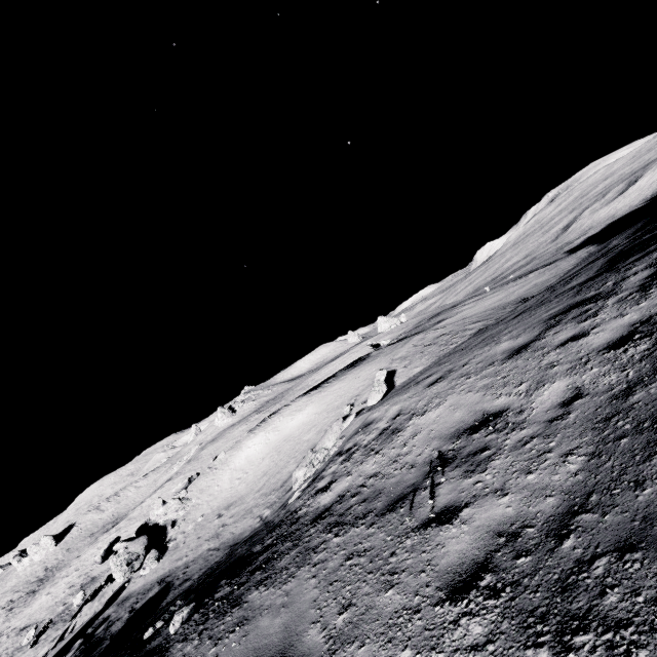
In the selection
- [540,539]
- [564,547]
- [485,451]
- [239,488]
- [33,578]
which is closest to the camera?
[564,547]

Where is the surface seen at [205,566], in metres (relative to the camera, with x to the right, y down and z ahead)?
(-3.82, 7.40, 10.23)

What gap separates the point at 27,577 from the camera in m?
43.1

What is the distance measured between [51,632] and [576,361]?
110 ft

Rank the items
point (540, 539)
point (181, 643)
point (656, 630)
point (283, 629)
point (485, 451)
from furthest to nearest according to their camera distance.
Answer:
point (181, 643) > point (485, 451) > point (283, 629) > point (540, 539) > point (656, 630)

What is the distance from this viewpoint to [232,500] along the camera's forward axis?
15.0 meters

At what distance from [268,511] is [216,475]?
846 cm

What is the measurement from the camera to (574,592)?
2.09 m

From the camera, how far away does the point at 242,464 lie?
17594mm

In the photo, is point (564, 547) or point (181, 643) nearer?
point (564, 547)

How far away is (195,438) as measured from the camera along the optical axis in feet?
205

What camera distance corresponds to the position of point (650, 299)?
543 cm

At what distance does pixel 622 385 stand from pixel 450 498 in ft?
7.97

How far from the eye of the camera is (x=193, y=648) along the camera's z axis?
477 centimetres

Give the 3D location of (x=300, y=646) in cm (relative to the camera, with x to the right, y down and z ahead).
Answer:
(-29, 328, 339)

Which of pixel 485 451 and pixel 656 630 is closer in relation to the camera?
pixel 656 630

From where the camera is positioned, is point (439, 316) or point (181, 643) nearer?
point (181, 643)

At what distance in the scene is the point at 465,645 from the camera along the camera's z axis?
7.63 ft

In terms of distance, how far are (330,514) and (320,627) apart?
8.81ft

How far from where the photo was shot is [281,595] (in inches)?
179

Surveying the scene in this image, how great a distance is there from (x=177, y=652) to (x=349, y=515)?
3.22 m

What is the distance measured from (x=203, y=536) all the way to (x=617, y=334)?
1496 centimetres

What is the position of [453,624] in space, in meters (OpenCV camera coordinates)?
(0.96, 2.28, 2.53)
